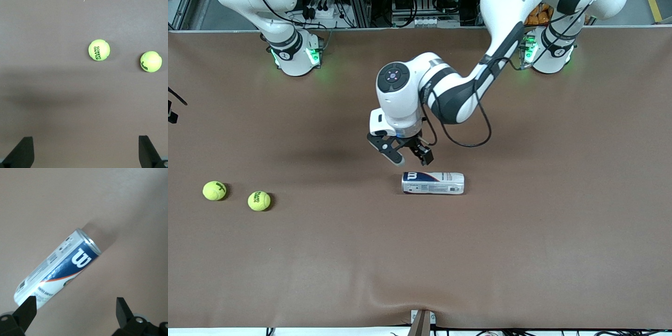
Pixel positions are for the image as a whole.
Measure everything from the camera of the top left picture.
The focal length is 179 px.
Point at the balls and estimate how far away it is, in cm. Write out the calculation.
Position in the image: (100, 50)
Edge pixels: (88, 50), (110, 50)
Size in the image = 110 - 88 = 22 px
Actual size ≈ 6.8 cm
Distance from the camera = focal length * actual size / size in the image = 179 * 6.8 / 22 = 55.3 cm
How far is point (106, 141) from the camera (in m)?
0.662
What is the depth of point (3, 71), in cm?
62.8
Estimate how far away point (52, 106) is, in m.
0.645
